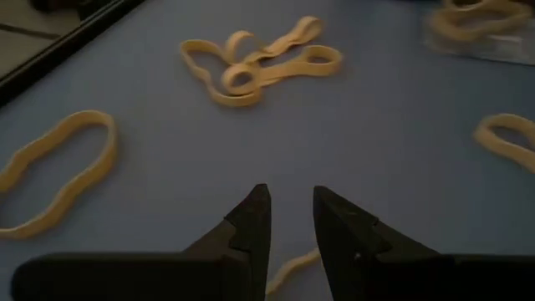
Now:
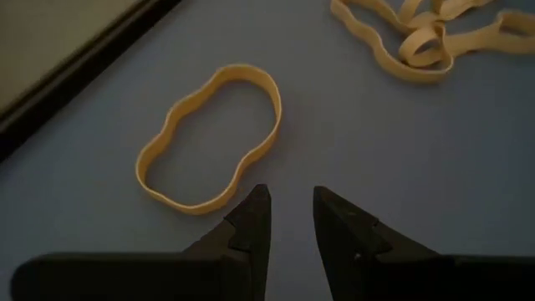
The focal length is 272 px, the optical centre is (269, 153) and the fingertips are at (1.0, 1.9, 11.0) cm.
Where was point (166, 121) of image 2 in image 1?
[11, 162]
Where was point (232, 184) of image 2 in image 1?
[56, 205]
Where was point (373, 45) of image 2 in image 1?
[206, 83]
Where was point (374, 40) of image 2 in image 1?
[207, 79]
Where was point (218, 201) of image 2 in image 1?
[38, 222]
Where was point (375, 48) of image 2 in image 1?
[207, 85]
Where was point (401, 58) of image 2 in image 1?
[223, 90]
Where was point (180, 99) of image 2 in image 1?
[29, 143]
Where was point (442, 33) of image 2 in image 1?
[256, 67]
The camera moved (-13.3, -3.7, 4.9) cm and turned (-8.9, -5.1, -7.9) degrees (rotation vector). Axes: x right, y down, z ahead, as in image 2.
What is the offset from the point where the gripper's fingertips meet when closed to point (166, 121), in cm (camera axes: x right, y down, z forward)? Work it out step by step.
In image 1: (11, 162)
Lens distortion: small
Corrected for the turn = (11, 162) rotated by (8.9, 5.1, 7.9) degrees = (54, 89)
Disparity in x = 54 - 166 = -112 px
Pixels from centre = 54 - 269 = -215 px
Depth = (focal length * move right - pixels from centre * move ahead) / disparity = (272 * (-13.3) - (-215) * 4.9) / (-112) = (-3617.6 - (-1053.5)) / (-112) = -2564.1 / (-112) = 22.9 cm
Right of the camera = (x - centre x) * depth / focal length = (166 - 269) * 22.9 / 272 = -8.7 cm
Down from the camera = (y - centre y) * depth / focal length = (121 - 153) * 22.9 / 272 = -2.7 cm
From the fingertips = (right, down, depth) - fingertips = (-8.7, -2.7, 22.9) - (1.0, 1.9, 11.0) = (-9.7, -4.6, 11.9) cm
Between the fingers? no
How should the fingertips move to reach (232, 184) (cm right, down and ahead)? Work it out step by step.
In image 1: (56, 205)
Lens distortion: small
Corrected for the turn = (56, 205) rotated by (8.9, 5.1, 7.9) degrees = (92, 134)
Disparity in x = 92 - 232 = -140 px
Pixels from centre = 92 - 269 = -177 px
Depth = (focal length * move right - pixels from centre * move ahead) / disparity = (272 * (-13.3) - (-177) * 4.9) / (-140) = (-3617.6 - (-867.3)) / (-140) = -2750.3 / (-140) = 19.6 cm
Right of the camera = (x - centre x) * depth / focal length = (232 - 269) * 19.6 / 272 = -2.7 cm
Down from the camera = (y - centre y) * depth / focal length = (184 - 153) * 19.6 / 272 = 2.2 cm
From the fingertips = (right, down, depth) - fingertips = (-2.7, 2.2, 19.6) - (1.0, 1.9, 11.0) = (-3.7, 0.3, 8.6) cm
Between the fingers? no
